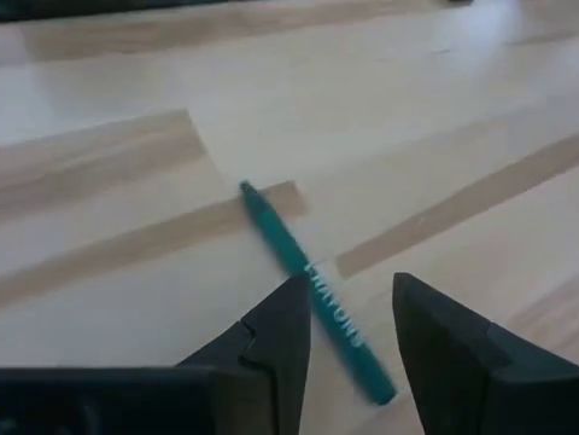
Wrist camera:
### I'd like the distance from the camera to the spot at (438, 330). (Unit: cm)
about 7.3cm

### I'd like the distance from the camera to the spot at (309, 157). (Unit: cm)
about 16.3cm

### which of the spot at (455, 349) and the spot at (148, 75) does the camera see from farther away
the spot at (148, 75)

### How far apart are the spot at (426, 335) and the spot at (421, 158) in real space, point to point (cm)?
about 11.6cm

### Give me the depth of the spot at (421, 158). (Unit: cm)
about 17.8cm

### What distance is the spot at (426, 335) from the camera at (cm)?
about 7.9cm

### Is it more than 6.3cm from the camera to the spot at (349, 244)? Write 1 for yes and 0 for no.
1

